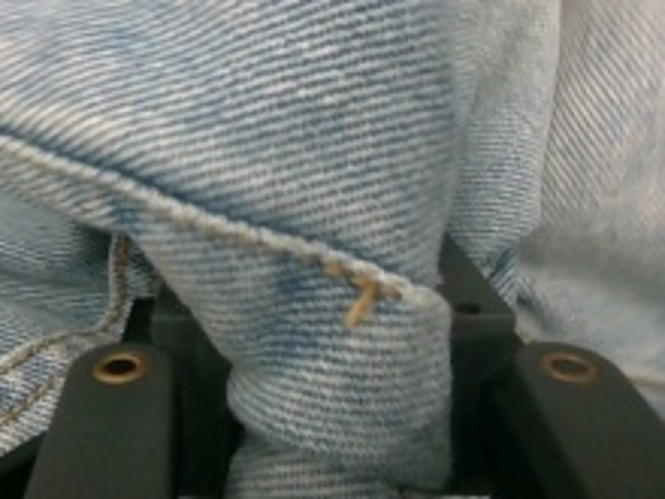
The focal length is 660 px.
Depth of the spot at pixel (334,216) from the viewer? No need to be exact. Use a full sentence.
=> The distance from the camera to the spot at pixel (334,216) is 7 cm.
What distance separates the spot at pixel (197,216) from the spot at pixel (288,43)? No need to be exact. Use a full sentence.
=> From the spot at pixel (197,216) to the spot at pixel (288,43) it is 2 cm.
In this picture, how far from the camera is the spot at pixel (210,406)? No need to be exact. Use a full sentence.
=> Seen from the camera, the spot at pixel (210,406) lies at a depth of 8 cm.
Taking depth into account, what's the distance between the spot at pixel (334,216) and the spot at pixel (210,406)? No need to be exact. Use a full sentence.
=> A straight line from the spot at pixel (334,216) to the spot at pixel (210,406) would be 3 cm long.
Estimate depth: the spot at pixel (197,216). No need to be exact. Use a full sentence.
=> Along the camera's viewing axis, the spot at pixel (197,216) is 7 cm out.
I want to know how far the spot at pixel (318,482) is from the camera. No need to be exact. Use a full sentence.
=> The spot at pixel (318,482) lies at roughly 8 cm from the camera.
